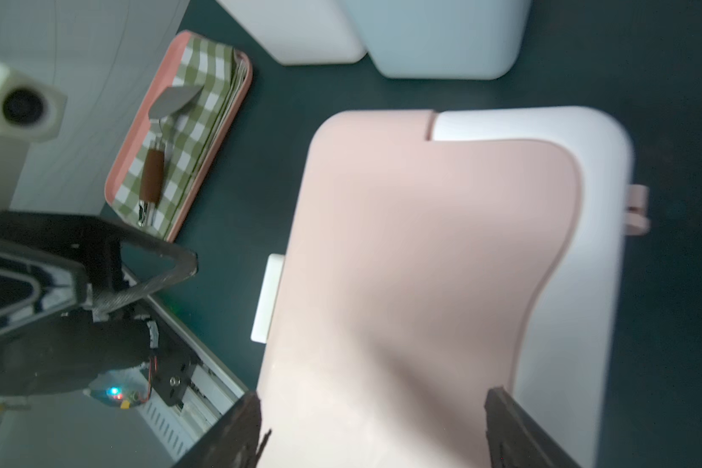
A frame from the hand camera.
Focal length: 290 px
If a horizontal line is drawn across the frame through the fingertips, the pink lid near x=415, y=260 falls above it.
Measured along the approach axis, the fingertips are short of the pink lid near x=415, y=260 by 6 cm.
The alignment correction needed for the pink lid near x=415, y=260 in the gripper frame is 2 cm right and 2 cm up.
